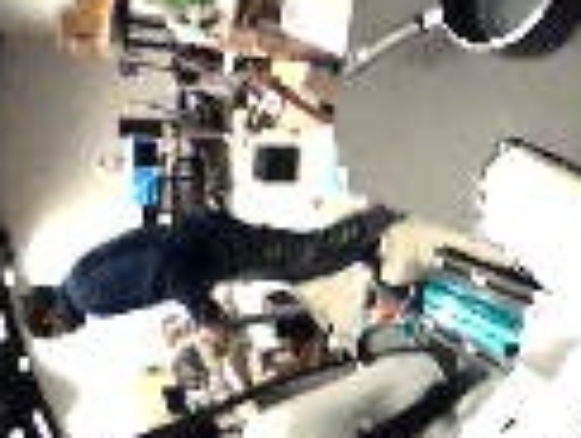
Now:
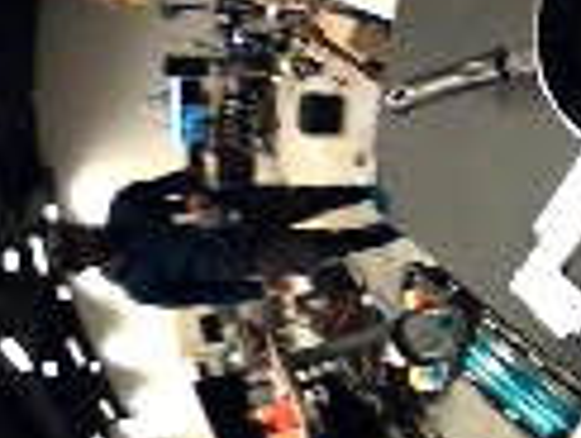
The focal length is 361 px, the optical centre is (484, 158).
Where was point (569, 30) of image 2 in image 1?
[463, 2]
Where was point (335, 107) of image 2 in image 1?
[290, 156]
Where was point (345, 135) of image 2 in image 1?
[301, 182]
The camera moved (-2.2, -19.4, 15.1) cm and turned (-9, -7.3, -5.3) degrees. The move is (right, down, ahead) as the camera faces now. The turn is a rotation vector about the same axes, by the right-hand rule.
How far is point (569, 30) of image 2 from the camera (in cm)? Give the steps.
Match in image 1: (463, 2)
Lens distortion: too large to triangulate
Depth by eye ≈ 32.4 cm
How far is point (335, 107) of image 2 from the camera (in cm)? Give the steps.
Match in image 1: (290, 156)
Lens distortion: too large to triangulate
Depth by eye ≈ 288.7 cm
